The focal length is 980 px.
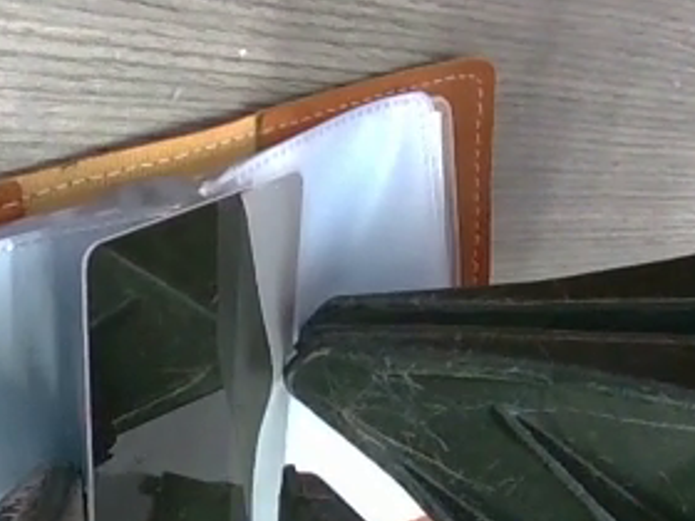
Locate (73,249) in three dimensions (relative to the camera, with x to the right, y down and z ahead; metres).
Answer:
(-0.041, -0.002, 0.141)

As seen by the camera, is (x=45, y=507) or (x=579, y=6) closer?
(x=45, y=507)

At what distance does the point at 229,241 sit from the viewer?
0.515ft

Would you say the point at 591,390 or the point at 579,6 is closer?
the point at 591,390

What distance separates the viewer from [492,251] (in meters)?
0.226

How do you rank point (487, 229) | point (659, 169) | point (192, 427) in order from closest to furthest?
point (192, 427) → point (487, 229) → point (659, 169)

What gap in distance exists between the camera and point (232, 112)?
161 mm

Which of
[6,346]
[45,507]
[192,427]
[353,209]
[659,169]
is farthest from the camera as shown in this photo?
[659,169]

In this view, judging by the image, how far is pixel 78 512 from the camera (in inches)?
5.65

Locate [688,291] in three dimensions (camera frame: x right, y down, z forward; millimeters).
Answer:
(55, 6, 168)

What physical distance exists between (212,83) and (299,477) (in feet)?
0.210

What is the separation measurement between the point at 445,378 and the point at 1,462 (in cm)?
7.2

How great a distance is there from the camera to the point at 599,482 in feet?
0.538

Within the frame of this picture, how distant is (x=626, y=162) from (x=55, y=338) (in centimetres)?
16.0

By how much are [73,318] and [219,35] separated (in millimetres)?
50

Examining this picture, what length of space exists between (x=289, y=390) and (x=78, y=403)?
3.9 centimetres

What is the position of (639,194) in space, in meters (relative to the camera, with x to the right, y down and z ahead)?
(0.073, -0.016, 0.264)

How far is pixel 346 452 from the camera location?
0.197 meters

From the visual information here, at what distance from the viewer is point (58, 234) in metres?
0.139

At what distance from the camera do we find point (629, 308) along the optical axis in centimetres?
16.7

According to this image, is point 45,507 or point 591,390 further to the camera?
point 591,390

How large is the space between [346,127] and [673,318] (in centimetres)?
6.3

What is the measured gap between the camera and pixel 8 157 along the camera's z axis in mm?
135
